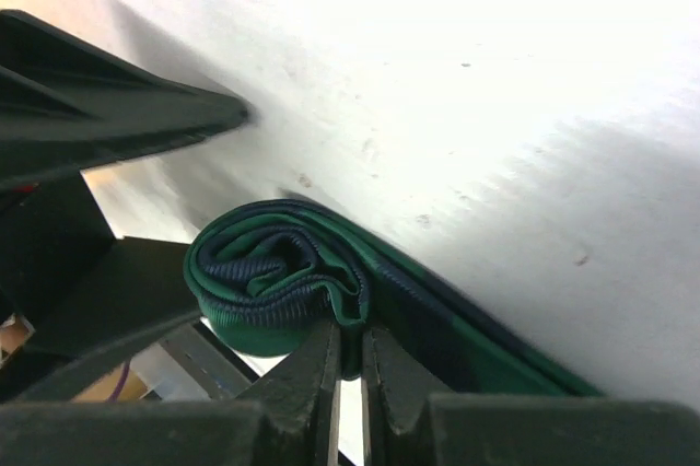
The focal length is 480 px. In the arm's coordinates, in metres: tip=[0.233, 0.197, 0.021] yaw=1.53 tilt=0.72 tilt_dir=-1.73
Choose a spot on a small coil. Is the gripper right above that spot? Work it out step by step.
Small coil: pixel (273, 284)
Where the gripper would land: (372, 301)
Error right in the image ≈ -0.016 m
Error up in the image ≈ 0.018 m
Image right, in the arm's axes = (cos(yaw), sin(yaw)) = (cos(1.53), sin(1.53)) = (0.041, 0.999)
Image up, in the arm's axes = (-sin(yaw), cos(yaw)) = (-0.999, 0.041)
Move = error right × image right + error up × image up = -0.016 × (0.041, 0.999) + 0.018 × (-0.999, 0.041) = (-0.019, -0.015) m
Goal = tip + move = (0.233, 0.197) + (-0.019, -0.015) = (0.214, 0.182) m
Distance to move = √((-0.019)² + (-0.015)²) = 0.024 m
Lined up (within 0.02 m)? 0.024 ≥ 0.02, so no
